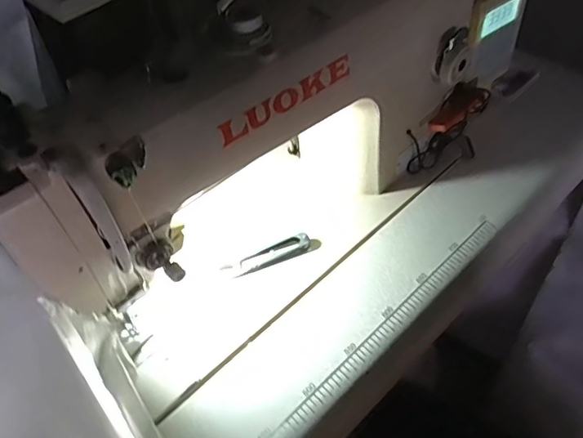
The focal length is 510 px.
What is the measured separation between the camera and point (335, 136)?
1.887 ft

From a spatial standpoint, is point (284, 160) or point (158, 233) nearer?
point (158, 233)

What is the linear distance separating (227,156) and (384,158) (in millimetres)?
219

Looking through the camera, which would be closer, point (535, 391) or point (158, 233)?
point (158, 233)

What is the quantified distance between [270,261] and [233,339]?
0.297 feet

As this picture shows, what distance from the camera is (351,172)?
0.576 meters

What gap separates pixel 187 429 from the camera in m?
0.413

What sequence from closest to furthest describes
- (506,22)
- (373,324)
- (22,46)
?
(373,324) → (506,22) → (22,46)

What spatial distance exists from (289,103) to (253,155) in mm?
48

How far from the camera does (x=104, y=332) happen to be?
44.7 cm

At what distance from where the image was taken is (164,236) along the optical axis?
37.6 centimetres

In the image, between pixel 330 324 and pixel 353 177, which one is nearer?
pixel 330 324

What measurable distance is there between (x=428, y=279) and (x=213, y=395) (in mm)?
227

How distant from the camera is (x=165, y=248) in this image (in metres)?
0.377

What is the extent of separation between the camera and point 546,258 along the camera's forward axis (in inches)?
31.40

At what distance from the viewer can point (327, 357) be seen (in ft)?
1.472

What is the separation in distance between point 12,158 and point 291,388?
0.275 m

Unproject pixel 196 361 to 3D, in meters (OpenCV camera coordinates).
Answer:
(-0.084, 0.126, 0.451)

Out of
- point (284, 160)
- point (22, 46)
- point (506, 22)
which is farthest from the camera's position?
point (22, 46)

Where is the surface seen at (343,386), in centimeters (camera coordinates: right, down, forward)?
(4.4, 14.1, 43.0)

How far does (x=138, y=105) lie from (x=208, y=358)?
231 mm

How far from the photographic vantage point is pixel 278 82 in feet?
1.235

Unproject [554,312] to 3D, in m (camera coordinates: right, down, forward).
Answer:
(0.357, 0.127, 0.694)
